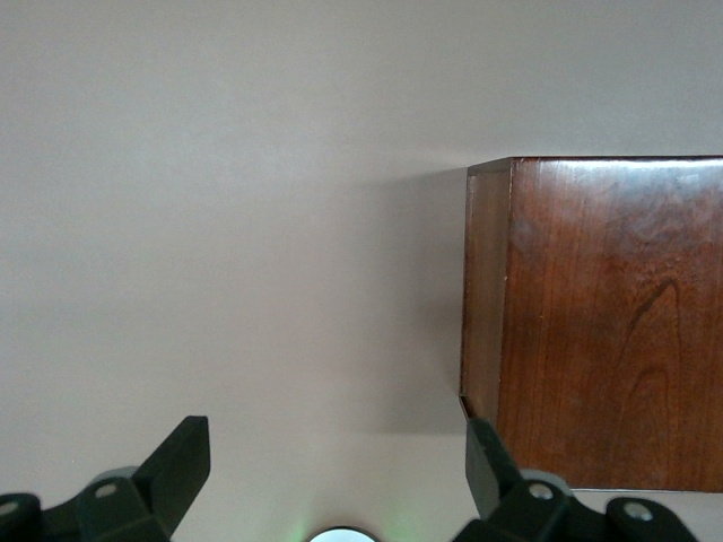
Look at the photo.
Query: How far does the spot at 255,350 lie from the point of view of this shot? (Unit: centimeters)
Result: 66.6
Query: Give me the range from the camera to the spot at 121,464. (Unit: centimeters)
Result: 71.3
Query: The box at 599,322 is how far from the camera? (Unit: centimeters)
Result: 42.3
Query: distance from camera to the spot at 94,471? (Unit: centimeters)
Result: 71.8
